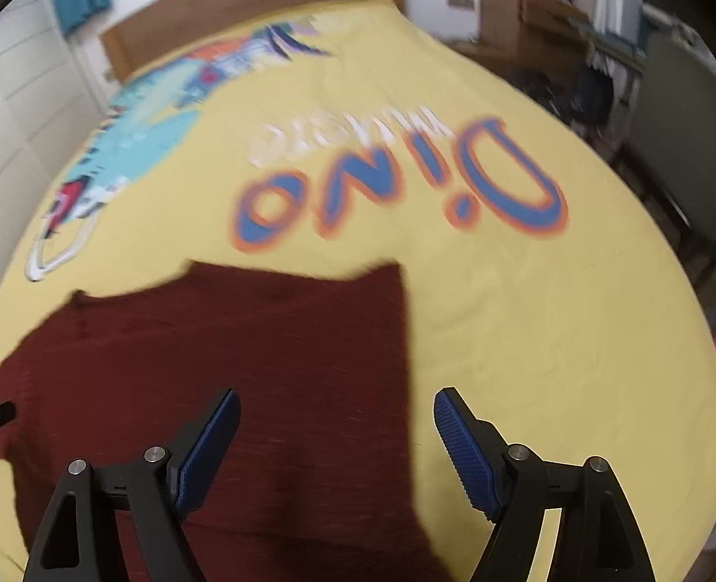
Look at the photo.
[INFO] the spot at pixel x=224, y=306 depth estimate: 21.2 cm
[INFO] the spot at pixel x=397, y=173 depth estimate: 29.2 cm
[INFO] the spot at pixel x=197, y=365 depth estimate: 19.2 cm
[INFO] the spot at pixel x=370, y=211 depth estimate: 26.3 cm
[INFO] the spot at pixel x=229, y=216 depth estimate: 28.3 cm
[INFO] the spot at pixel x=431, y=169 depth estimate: 29.4 cm
